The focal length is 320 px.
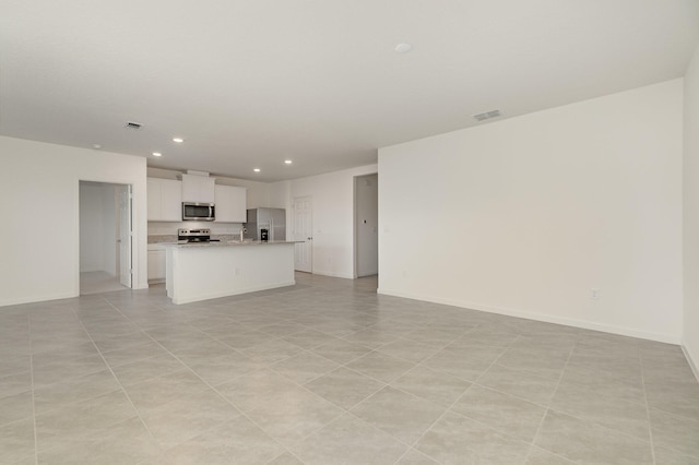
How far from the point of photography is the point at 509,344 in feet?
11.0

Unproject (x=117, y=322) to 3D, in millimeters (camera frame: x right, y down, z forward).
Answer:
(-3071, 1192, 4195)

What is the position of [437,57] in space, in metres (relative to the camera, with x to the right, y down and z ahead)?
(0.79, -1.57, 2.84)

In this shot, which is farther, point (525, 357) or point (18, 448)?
point (525, 357)

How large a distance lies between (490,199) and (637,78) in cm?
198

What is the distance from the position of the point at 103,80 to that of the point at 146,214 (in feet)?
13.8

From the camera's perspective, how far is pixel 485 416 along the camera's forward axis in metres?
2.07

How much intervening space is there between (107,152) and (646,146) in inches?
332

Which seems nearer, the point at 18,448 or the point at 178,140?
the point at 18,448

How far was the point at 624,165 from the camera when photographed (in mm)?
3602

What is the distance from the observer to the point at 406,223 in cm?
569

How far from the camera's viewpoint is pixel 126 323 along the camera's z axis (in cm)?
414

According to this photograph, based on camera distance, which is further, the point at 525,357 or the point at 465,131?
the point at 465,131

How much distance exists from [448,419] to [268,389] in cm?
132

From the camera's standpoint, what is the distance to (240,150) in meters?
6.07

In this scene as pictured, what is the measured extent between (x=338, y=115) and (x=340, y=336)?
2.82 metres

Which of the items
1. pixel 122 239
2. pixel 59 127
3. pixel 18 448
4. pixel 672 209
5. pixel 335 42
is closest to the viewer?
pixel 18 448

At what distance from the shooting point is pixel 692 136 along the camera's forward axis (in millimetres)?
2855

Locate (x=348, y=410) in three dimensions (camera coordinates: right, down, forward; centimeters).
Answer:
(0, 120, 213)

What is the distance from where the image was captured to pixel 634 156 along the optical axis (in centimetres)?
355

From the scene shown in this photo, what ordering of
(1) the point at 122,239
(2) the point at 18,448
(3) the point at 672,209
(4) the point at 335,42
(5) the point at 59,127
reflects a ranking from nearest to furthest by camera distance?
(2) the point at 18,448 < (4) the point at 335,42 < (3) the point at 672,209 < (5) the point at 59,127 < (1) the point at 122,239

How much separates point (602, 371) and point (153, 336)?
177 inches

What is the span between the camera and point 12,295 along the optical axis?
5230 mm
